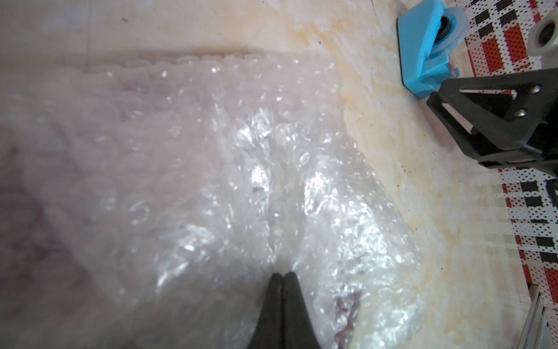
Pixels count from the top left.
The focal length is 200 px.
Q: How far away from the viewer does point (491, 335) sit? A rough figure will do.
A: 0.26 meters or so.
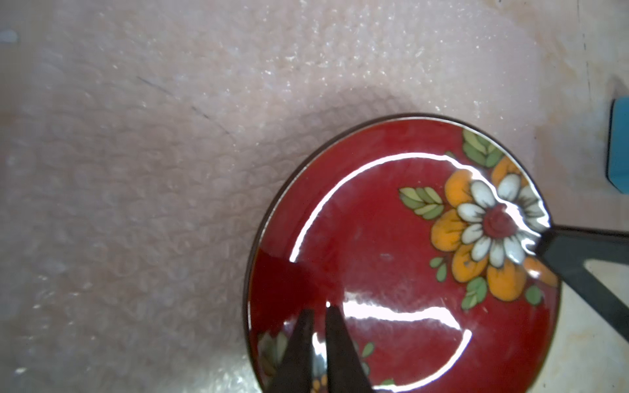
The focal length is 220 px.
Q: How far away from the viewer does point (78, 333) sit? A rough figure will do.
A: 0.09 meters or so.
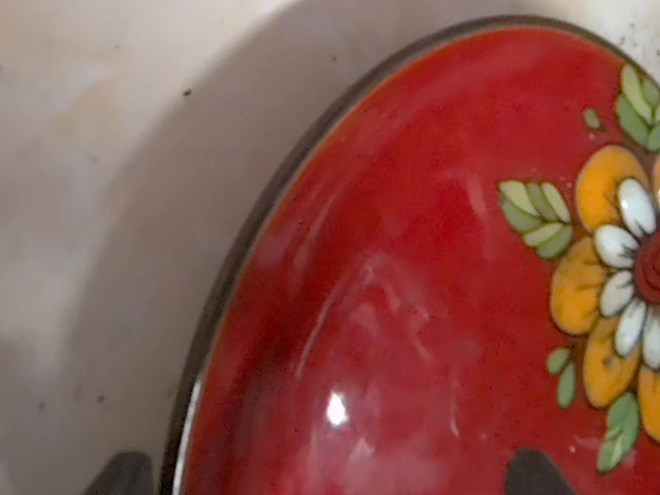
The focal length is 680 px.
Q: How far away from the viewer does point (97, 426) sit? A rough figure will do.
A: 0.11 meters or so.
